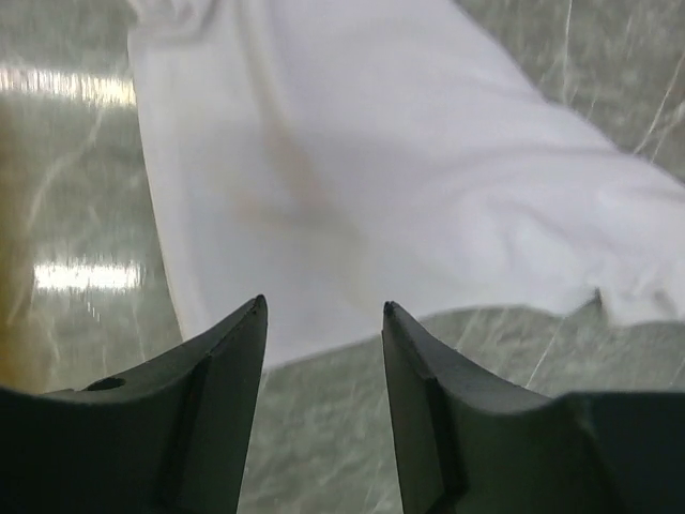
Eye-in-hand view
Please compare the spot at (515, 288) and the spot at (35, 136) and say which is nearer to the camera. The spot at (35, 136).
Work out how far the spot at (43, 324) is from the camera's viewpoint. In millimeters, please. 245 millimetres.
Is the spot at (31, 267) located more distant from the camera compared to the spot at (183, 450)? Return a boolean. True
